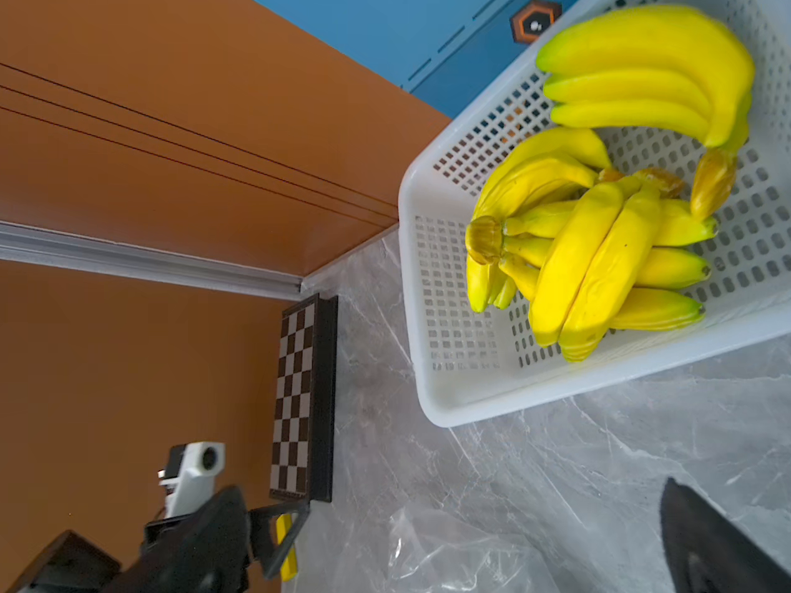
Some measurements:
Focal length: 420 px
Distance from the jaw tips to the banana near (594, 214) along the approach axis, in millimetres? Around 224 mm.
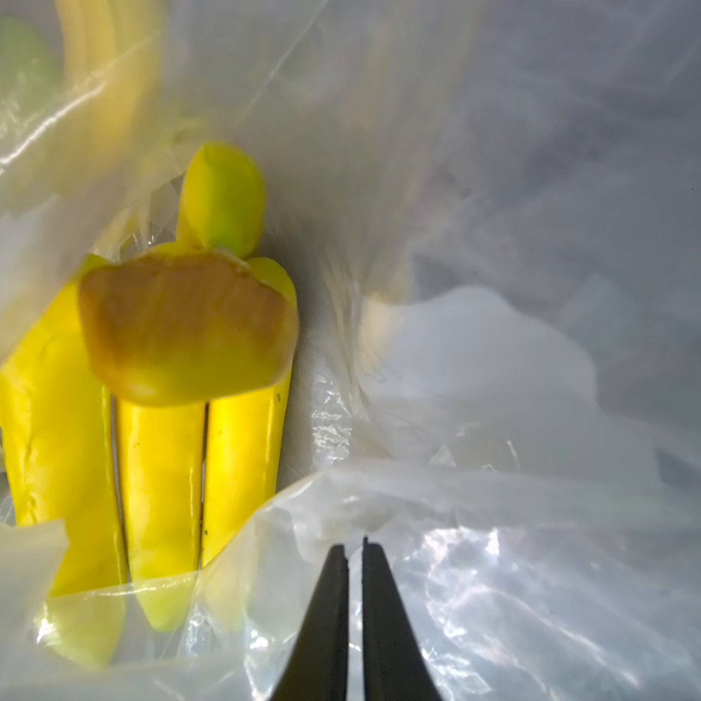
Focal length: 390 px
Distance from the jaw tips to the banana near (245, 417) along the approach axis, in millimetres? Around 63 mm.
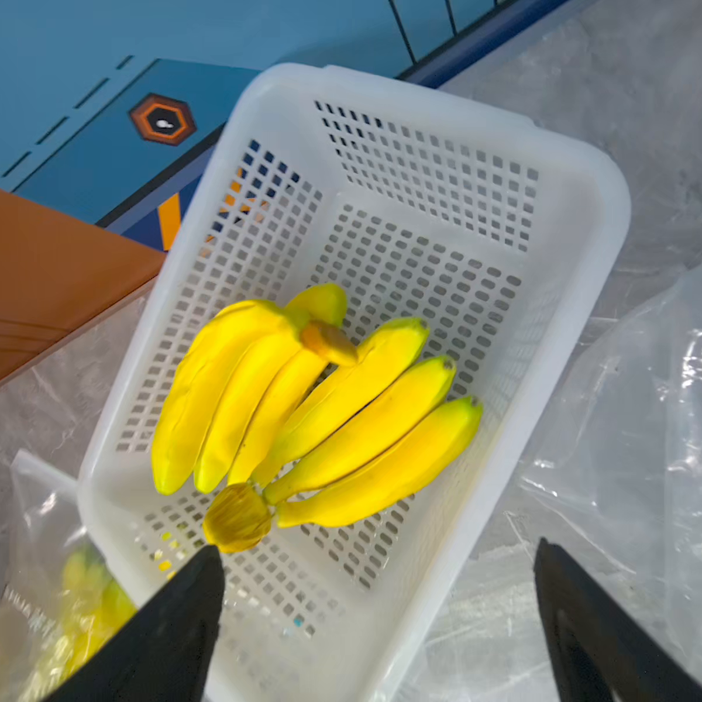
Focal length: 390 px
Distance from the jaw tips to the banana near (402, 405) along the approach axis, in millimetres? Around 146 mm.
